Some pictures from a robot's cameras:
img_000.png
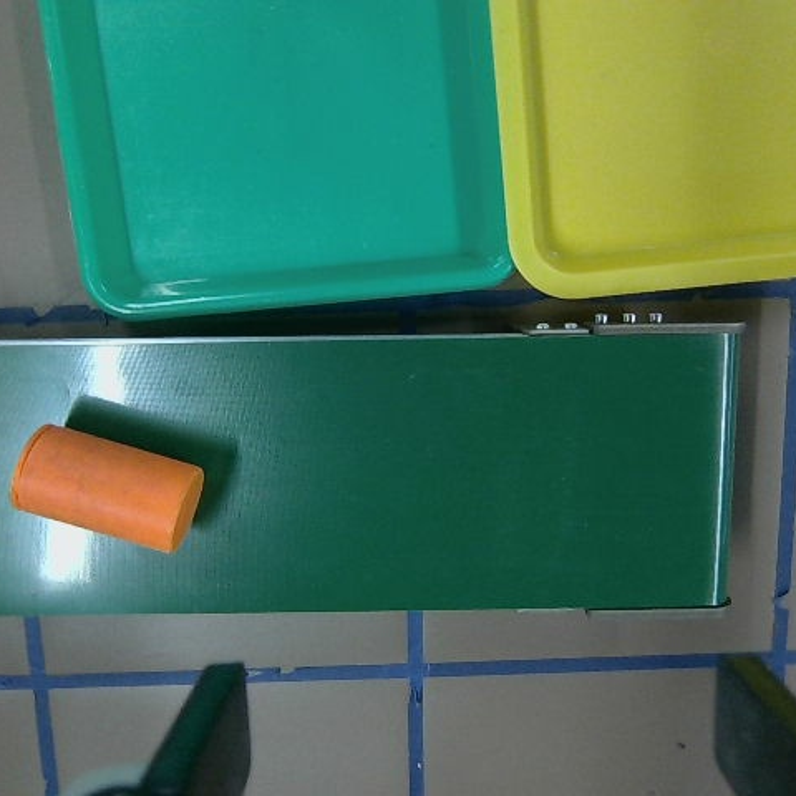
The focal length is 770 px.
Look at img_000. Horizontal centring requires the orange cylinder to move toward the right.
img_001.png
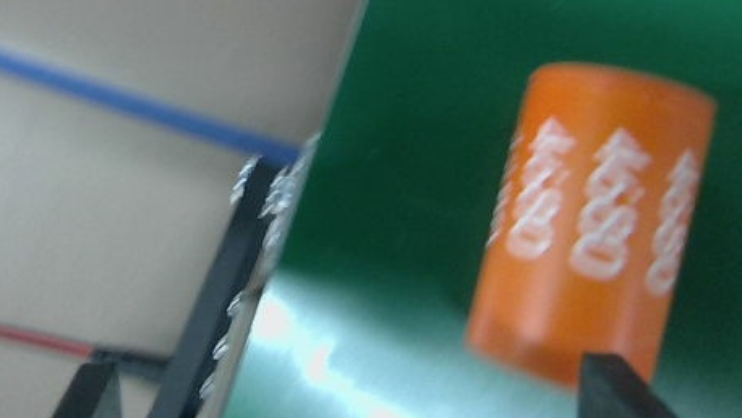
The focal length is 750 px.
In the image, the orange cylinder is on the right.
